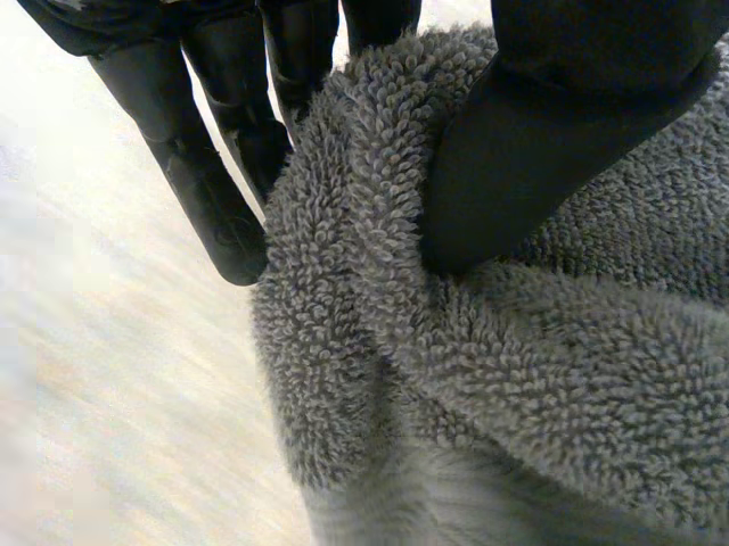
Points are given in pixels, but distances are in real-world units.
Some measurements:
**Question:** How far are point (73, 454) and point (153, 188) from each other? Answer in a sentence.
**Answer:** The actual distance between point (73, 454) and point (153, 188) is close to 29.7 cm.

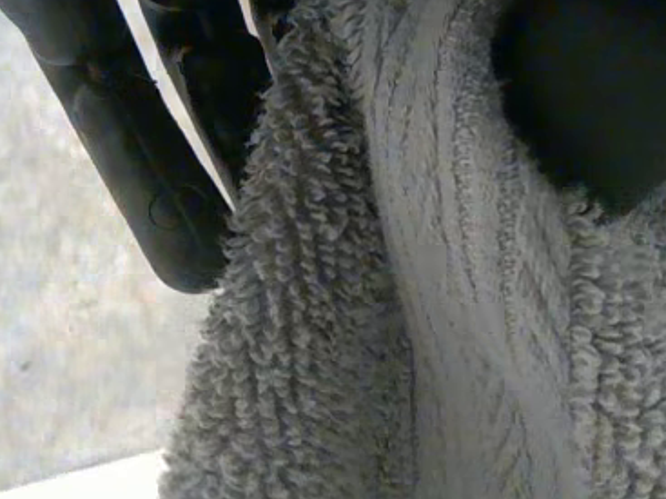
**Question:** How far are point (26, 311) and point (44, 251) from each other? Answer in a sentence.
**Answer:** The actual distance between point (26, 311) and point (44, 251) is close to 5.1 cm.

